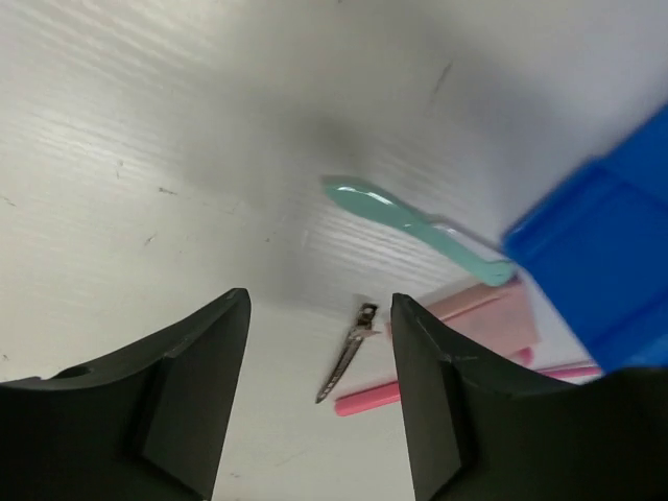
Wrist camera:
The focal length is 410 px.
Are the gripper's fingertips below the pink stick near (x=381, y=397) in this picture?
no
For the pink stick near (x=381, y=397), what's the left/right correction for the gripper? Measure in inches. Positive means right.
+1.4
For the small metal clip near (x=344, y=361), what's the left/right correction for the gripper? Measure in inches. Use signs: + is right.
+0.5
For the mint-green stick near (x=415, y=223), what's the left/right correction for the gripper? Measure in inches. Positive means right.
+1.7
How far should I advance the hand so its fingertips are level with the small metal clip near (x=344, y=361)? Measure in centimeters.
1.9
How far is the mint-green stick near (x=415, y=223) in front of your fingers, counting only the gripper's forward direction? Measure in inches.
1.8
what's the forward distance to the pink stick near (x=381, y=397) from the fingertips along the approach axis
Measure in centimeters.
1.0
